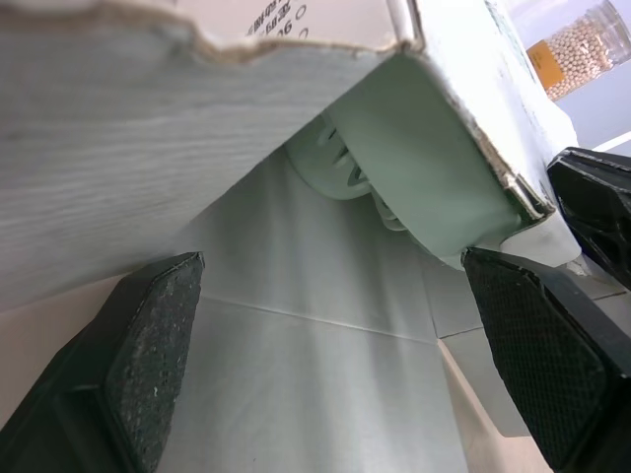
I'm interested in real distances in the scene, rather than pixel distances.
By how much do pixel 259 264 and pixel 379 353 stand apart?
62 mm

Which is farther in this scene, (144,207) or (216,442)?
(216,442)

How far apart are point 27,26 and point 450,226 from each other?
0.284ft

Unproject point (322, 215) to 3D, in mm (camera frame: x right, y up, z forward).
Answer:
(2, 9, 154)

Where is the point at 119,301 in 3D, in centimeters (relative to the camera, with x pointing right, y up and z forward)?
(-3.6, -1.1, 6.9)

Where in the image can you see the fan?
[345, 163]

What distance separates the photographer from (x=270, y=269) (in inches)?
4.81

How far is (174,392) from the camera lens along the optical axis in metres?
0.079

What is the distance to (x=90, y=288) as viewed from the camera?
0.077 meters

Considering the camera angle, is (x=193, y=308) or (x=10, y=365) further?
(x=193, y=308)

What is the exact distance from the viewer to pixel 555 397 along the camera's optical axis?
0.216 feet

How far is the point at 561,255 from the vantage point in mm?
94

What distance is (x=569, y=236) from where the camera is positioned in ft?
0.307

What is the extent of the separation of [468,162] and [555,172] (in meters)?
0.047

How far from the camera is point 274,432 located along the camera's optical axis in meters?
0.100

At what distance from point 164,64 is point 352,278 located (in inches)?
4.81

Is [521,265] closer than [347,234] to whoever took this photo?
Yes

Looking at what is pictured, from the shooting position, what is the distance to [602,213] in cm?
10.0
